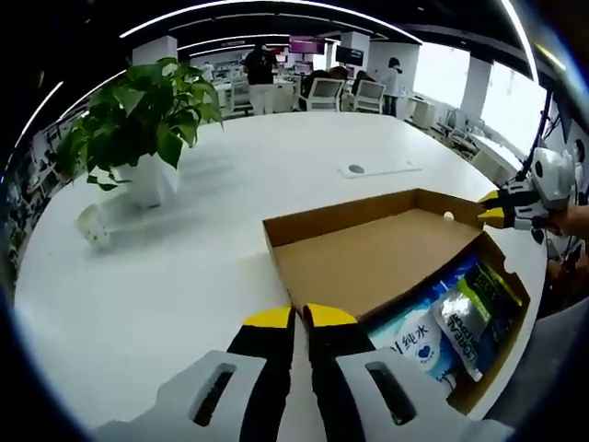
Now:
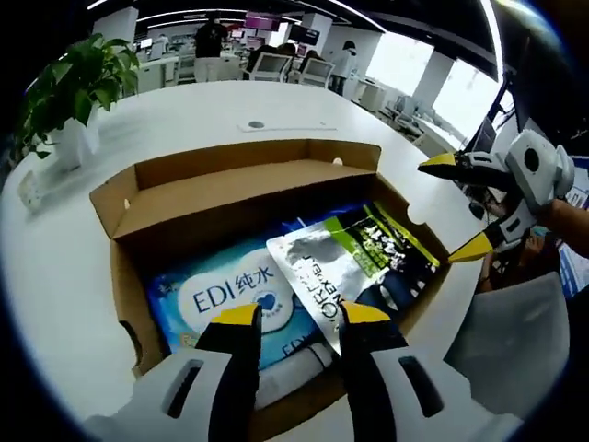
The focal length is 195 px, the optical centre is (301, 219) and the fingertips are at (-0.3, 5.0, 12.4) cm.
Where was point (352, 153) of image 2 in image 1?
[462, 210]
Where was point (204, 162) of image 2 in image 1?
[334, 220]
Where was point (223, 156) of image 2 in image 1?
[349, 212]
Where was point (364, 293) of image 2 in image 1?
[484, 334]
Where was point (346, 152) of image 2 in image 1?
[457, 208]
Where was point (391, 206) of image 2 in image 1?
[493, 261]
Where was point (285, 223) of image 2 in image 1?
[434, 287]
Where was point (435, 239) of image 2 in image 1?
[521, 285]
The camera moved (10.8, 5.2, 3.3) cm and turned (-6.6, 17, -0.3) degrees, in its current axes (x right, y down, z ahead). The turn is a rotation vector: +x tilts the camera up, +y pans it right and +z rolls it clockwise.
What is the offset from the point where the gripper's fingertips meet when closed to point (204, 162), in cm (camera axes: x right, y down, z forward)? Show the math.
Same point in image 1: (334, 220)
Lens distortion: too large to triangulate
Depth ≈ 24.7 cm
Right of the camera ≈ -13.8 cm
Down from the camera ≈ -8.2 cm
Offset = (right, down, depth) - fingertips = (-13.8, -8.2, 24.7) - (-0.3, 5.0, 12.4) = (-13.5, -13.2, 12.3) cm
If I closed now, would that point be between the fingertips? no
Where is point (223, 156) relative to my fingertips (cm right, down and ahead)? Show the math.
Same point in image 1: (349, 212)
Lens distortion: too large to triangulate
Depth ≈ 26.0 cm
Right of the camera ≈ -11.5 cm
Down from the camera ≈ -9.3 cm
Offset = (right, down, depth) - fingertips = (-11.5, -9.3, 26.0) - (-0.3, 5.0, 12.4) = (-11.2, -14.3, 13.6) cm
If I closed now, would that point be between the fingertips? no
